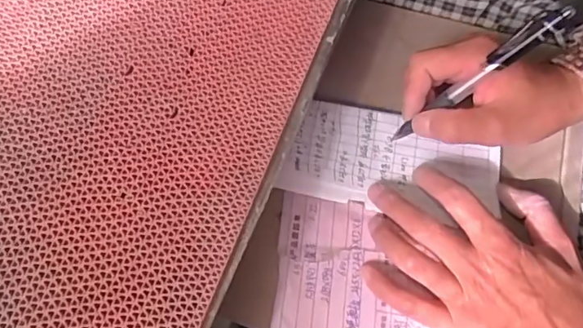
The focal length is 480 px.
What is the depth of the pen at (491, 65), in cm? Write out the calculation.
Opposite edges: (392, 141), (569, 6)
Real span across the line of sight ≈ 15.2 cm
Span in the image = √((569 − 392)² + (141 − 6)²) = 223 px
Distance from the camera = focal length × real span / span in the image = 480 × 15.2 / 223 = 32.7 cm
